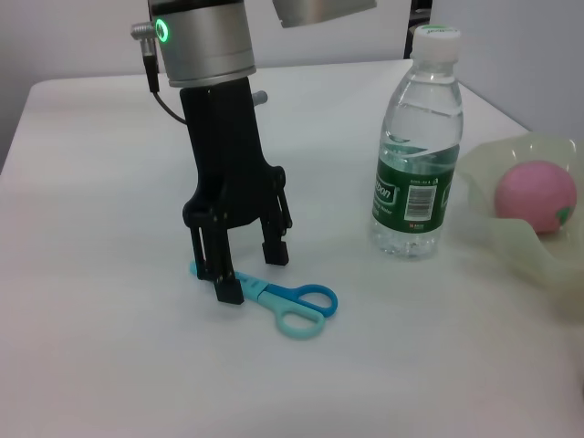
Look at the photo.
Not the pixel distance, the real one: how far is the point at x=325, y=382 from the point at x=444, y=296, in mm?
Approx. 126 mm
i need the depth for the point at x=444, y=296
(Unit: mm)
Approx. 418 mm
distance the point at x=444, y=267 and the point at x=299, y=409
(Unit: mm)
Approx. 182 mm
What's the camera's distance to the point at x=328, y=371, in mm?
Approx. 354 mm
Distance between the point at x=328, y=371 and the point at x=480, y=136 please
(Unit: mm)
Approx. 413 mm
How much distance separates the camera from the point at x=480, y=136, in mm?
Approx. 659 mm
